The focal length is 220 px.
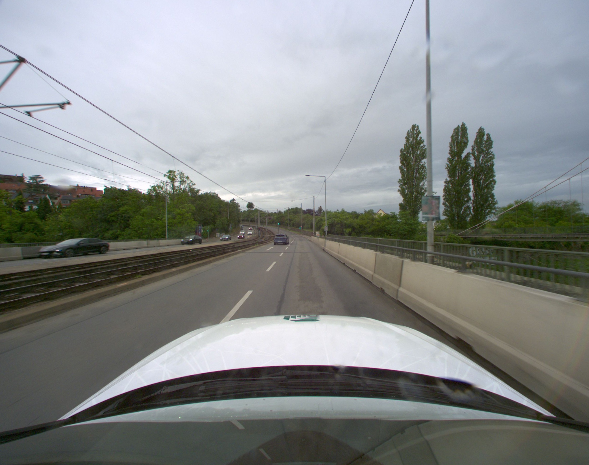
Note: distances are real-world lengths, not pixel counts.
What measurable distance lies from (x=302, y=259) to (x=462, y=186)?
2143 inches

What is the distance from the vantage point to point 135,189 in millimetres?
53219

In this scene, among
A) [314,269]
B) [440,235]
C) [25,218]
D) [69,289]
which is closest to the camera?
[69,289]

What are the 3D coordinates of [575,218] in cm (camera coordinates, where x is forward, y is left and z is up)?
(5036, -6320, 287)

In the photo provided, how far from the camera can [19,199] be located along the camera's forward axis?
48.2 metres

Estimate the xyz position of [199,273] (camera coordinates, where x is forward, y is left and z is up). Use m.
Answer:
(8.34, 3.74, -1.59)

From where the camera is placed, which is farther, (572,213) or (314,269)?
(572,213)

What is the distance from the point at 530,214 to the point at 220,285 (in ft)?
257

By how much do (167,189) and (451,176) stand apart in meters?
64.8

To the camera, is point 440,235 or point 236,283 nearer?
point 236,283

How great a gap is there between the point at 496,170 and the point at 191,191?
85.5 meters

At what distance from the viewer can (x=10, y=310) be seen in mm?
4742

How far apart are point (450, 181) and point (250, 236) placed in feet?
184

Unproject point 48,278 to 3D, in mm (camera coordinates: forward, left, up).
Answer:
(7782, 8843, -1658)

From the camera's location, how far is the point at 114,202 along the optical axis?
48577mm

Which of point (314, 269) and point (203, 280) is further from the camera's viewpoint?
point (314, 269)

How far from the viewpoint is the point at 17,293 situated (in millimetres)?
6183

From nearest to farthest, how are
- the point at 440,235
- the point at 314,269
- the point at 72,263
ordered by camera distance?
the point at 314,269, the point at 72,263, the point at 440,235

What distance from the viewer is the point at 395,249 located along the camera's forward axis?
10.2 meters

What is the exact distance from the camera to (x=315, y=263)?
1079 centimetres

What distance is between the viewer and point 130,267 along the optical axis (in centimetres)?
1019

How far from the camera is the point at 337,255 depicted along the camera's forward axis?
12.5m

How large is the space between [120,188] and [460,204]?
8072cm
